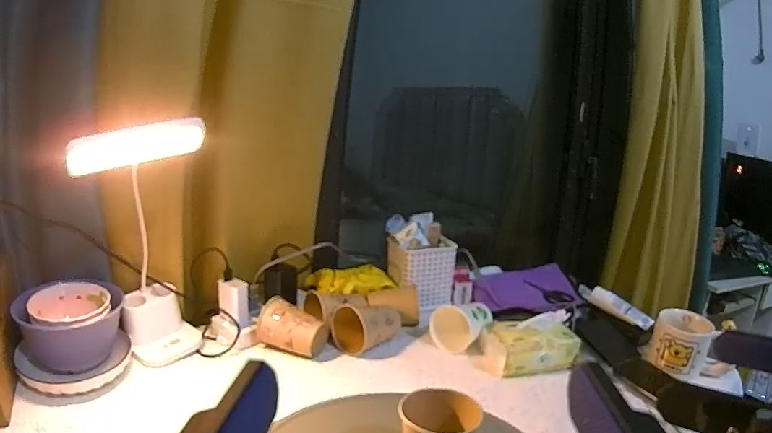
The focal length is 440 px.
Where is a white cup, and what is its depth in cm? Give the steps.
Position in the image: (456, 325)
Edges: (429, 330), (485, 326)
Span in pixels = sqrt((485 - 429)^2 + (330 - 326)^2) = 56 px
Physical span: about 8.3 cm
Depth = focal length * physical span / span in pixels = 440 * 8.3 / 56 = 65.2 cm
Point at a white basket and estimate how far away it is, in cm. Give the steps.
Position in the image: (428, 270)
Edges: (389, 273), (453, 273)
Span in pixels = 453 - 389 = 64 px
Physical span: about 11.3 cm
Depth = focal length * physical span / span in pixels = 440 * 11.3 / 64 = 77.7 cm
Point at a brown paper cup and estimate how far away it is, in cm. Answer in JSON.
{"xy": [440, 419], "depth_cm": 39.4}
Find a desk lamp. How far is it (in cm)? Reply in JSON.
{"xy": [163, 338], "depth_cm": 53.4}
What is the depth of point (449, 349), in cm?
64.0
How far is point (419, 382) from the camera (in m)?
0.56
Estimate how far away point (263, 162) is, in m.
0.60
